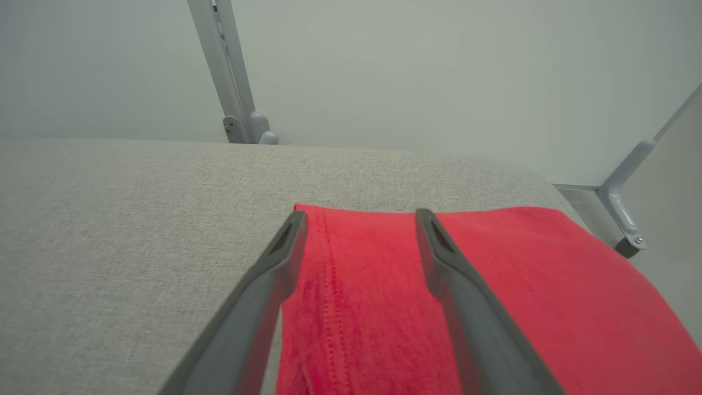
- Give me the range from the camera to pixel (606, 61). No need to be exact. Tell me briefly.
- About 52 cm.
- Along the viewing direction, how far away is pixel (457, 283)? No need to be exact. Tell me briefly.
- 8 cm or so.
- In this picture, how far from the camera is pixel (230, 235)? No need to be exact. Tell me briefly.
- 22 cm, roughly.
- What distance separates pixel (332, 68) from the camera? No need to be exact. Answer in a sentence.
- That's 56 cm.
- Compared with pixel (65, 88), is pixel (609, 198) closer to the camera? Return a boolean.
- false
